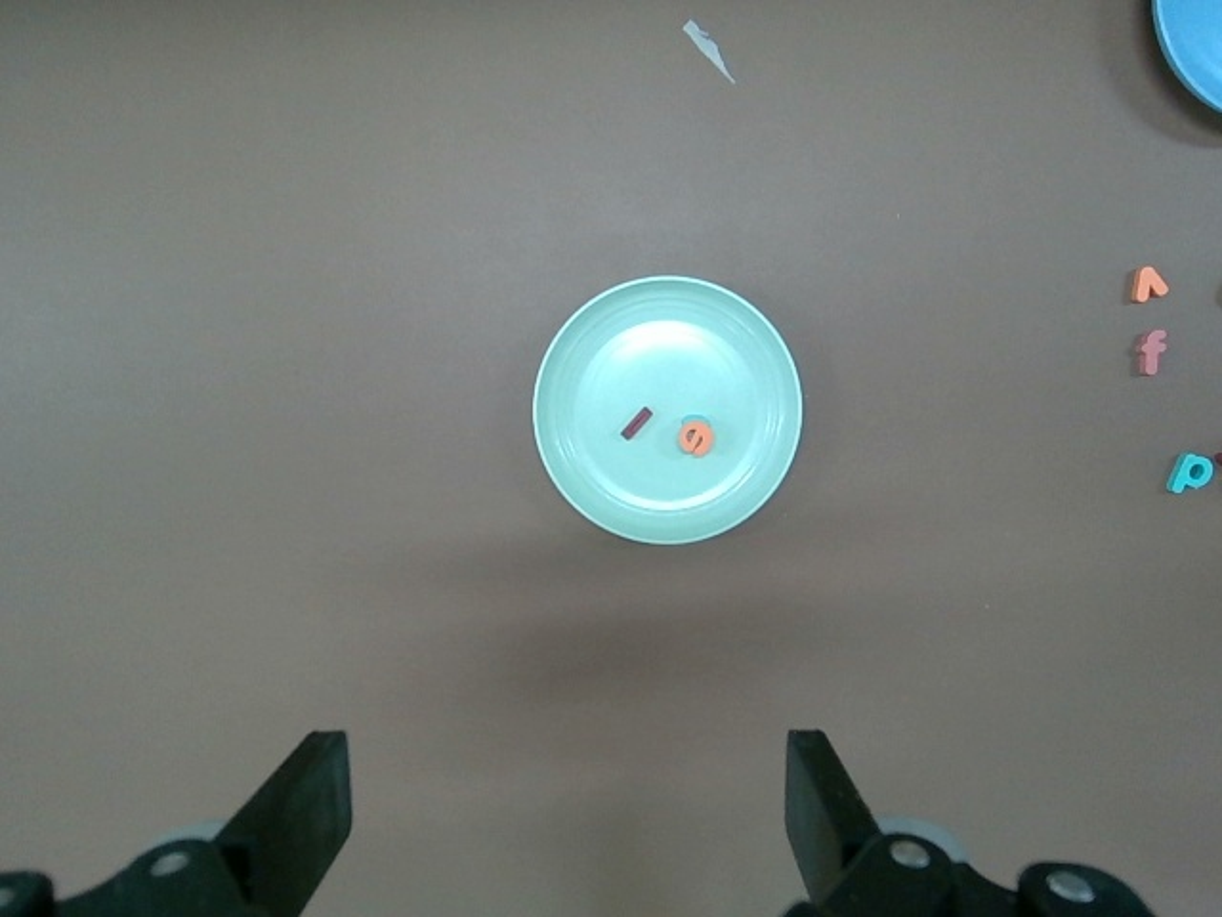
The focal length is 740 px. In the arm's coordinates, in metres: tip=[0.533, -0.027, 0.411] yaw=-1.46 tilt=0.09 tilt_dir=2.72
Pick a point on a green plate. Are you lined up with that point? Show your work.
Green plate: at (613, 478)
Spot straight below the gripper: (626, 461)
Offset right in the image ≈ -0.010 m
Offset up in the image ≈ -0.013 m
Image right, in the arm's axes = (cos(yaw), sin(yaw)) = (cos(-1.46), sin(-1.46)) = (0.111, -0.994)
Image up, in the arm's axes = (-sin(yaw), cos(yaw)) = (0.994, 0.111)
Move = offset right × image right + offset up × image up = -0.010 × (0.111, -0.994) + (-0.013) × (0.994, 0.111) = (-0.014, 0.008) m
Target = tip + move = (0.533, -0.027) + (-0.014, 0.008) = (0.519, -0.019) m
Length of the move = √((-0.014)² + 0.008²) = 0.016 m
Lined up (within 0.02 m)? 0.016 < 0.02, so yes
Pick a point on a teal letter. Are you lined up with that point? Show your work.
Teal letter: at (692, 417)
Spot straight below the gripper: (626, 461)
Offset right in the image ≈ 0.050 m
Offset up in the image ≈ 0.033 m
Image right, in the arm's axes = (cos(yaw), sin(yaw)) = (cos(-1.46), sin(-1.46)) = (0.111, -0.994)
Image up, in the arm's axes = (-sin(yaw), cos(yaw)) = (0.994, 0.111)
Move = offset right × image right + offset up × image up = 0.050 × (0.111, -0.994) + 0.033 × (0.994, 0.111) = (0.038, -0.046) m
Target = tip + move = (0.533, -0.027) + (0.038, -0.046) = (0.571, -0.073) m
Length of the move = √(0.038² + (-0.046)²) = 0.060 m
Lined up (within 0.02 m)? 0.060 ≥ 0.02, so no
